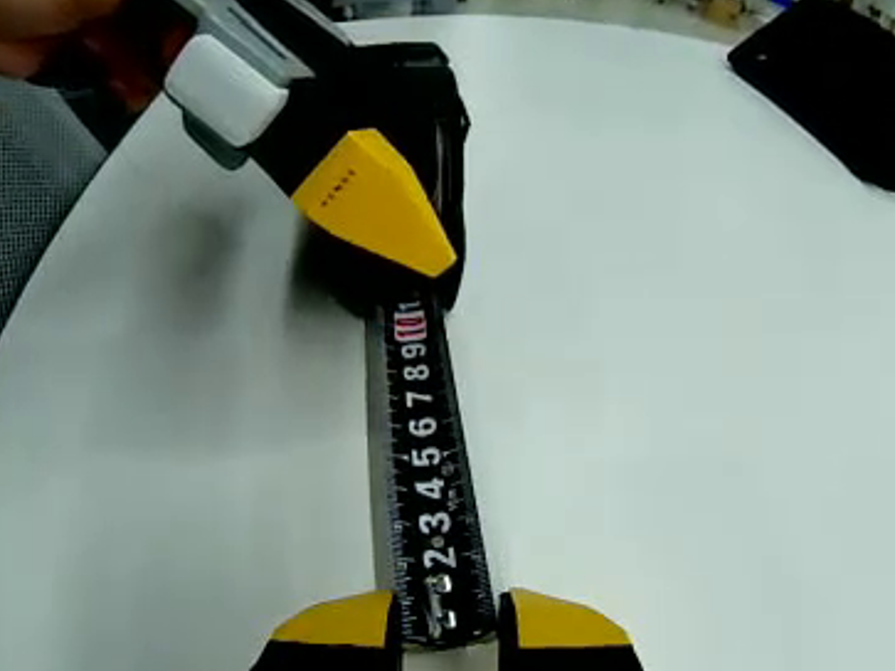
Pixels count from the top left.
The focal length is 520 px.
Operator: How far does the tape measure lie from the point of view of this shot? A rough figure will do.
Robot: Around 11 cm
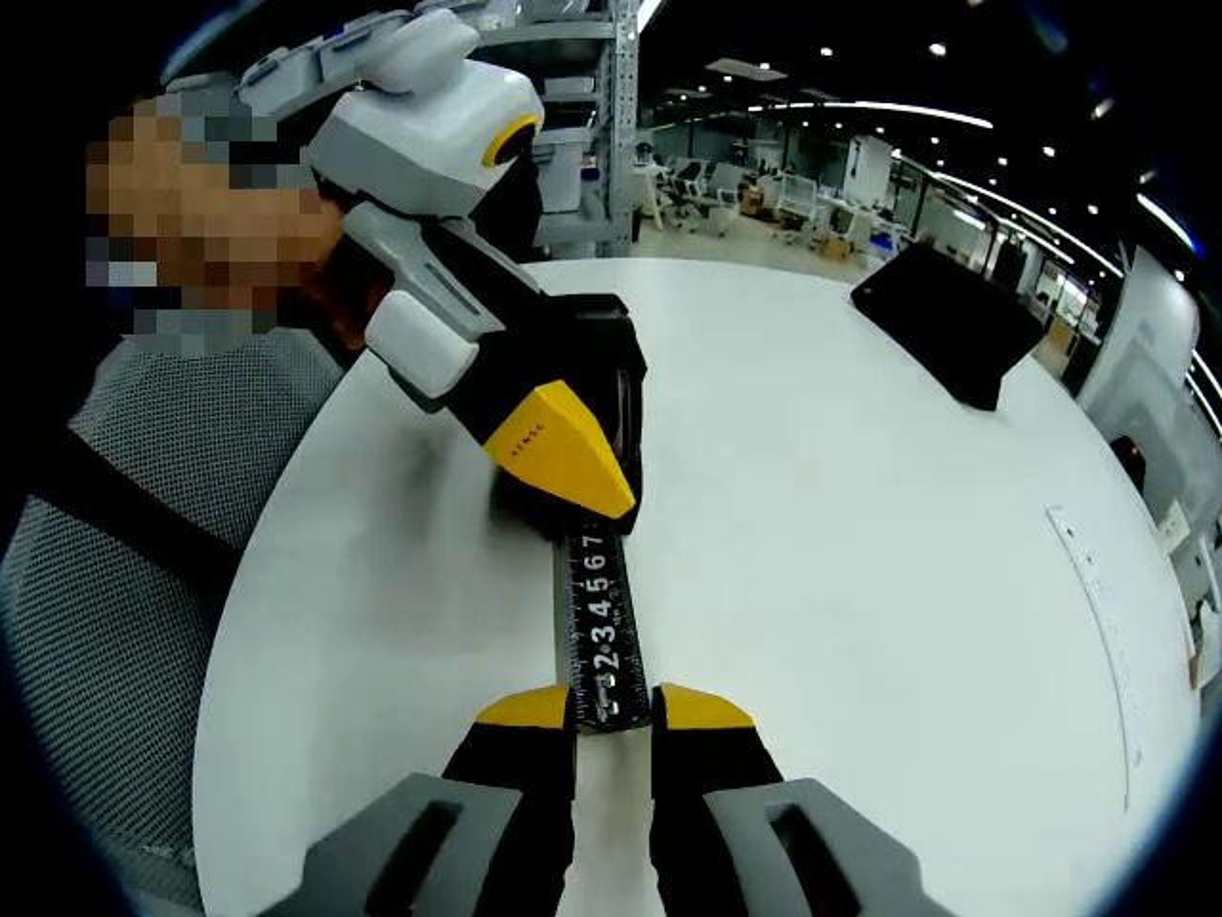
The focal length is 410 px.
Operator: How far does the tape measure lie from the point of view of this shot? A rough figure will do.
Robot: Around 13 cm
